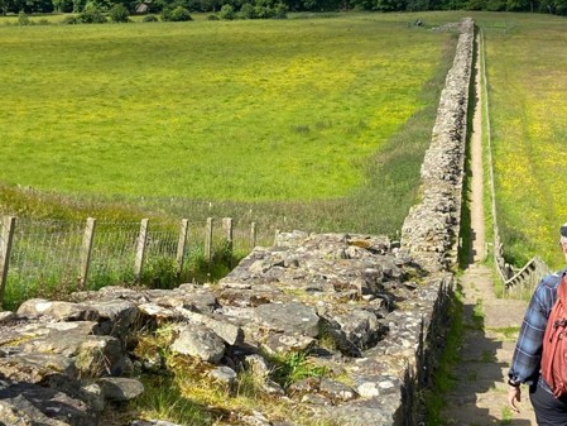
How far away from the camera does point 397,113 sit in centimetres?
4646

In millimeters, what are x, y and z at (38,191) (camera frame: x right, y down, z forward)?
(-6849, -570, 26019)

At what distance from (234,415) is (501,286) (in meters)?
14.3

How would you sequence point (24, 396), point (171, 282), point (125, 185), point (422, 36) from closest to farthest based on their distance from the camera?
point (24, 396) < point (171, 282) < point (125, 185) < point (422, 36)

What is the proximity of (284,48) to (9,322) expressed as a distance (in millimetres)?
67817

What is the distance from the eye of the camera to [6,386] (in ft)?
13.9

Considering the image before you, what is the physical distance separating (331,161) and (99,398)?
32171 mm

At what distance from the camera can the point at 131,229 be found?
19.7 m

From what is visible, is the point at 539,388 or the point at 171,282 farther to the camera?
the point at 171,282

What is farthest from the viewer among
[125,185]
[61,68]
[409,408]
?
[61,68]

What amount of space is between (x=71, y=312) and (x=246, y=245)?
1427 cm

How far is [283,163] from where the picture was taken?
120 feet

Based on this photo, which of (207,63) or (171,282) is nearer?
(171,282)

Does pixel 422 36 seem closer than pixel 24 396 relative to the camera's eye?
No

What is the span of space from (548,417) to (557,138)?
37.0 meters

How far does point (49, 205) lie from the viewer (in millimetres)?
23085

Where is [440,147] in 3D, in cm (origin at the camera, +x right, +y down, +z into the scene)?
(634, -265, 3572)

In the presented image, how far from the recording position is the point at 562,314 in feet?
17.3

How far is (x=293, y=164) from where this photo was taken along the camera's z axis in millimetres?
36420

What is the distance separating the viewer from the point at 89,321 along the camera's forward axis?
5958 millimetres

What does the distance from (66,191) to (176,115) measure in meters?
17.7

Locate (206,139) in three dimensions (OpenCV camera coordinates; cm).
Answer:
(-344, -330, 4137)

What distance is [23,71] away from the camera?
6132 cm
